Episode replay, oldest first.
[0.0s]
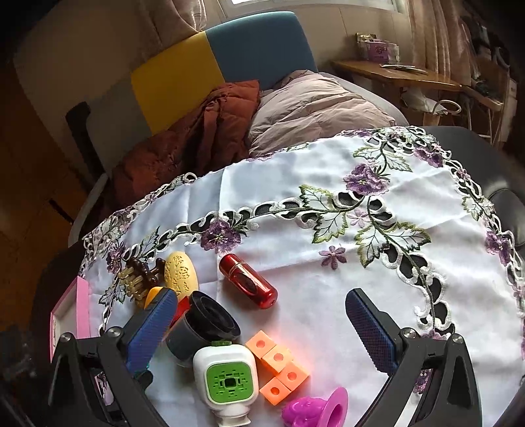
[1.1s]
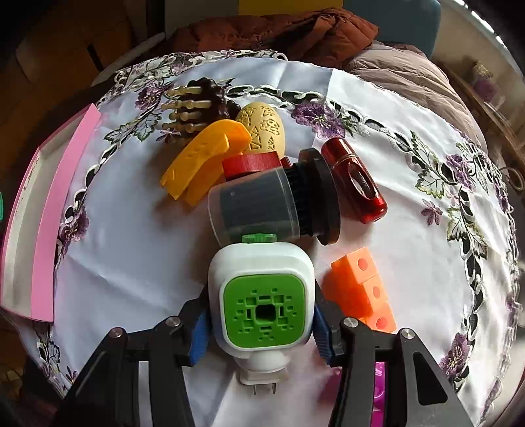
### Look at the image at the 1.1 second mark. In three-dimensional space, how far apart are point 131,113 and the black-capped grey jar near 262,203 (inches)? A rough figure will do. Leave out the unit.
10

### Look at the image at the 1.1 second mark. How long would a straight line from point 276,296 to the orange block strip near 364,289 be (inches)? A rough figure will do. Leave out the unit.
2

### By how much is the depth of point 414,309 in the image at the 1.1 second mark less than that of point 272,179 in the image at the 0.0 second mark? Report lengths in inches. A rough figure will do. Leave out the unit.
7

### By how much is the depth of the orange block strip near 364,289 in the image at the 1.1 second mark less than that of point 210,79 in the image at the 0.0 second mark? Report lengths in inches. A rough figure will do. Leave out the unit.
20

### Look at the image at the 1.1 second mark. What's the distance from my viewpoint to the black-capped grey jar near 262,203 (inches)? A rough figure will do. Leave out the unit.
4

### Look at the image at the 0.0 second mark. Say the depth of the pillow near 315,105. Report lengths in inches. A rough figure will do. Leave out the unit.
15

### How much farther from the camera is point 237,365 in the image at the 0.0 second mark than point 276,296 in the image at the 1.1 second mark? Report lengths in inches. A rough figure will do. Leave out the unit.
2

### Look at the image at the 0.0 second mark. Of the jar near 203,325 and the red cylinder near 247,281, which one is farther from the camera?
red cylinder

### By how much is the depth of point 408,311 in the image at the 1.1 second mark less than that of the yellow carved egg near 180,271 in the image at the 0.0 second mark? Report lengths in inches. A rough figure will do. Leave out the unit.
4

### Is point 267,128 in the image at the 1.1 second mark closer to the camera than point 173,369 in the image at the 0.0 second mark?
Yes.

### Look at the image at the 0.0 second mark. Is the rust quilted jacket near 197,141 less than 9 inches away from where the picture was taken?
No.

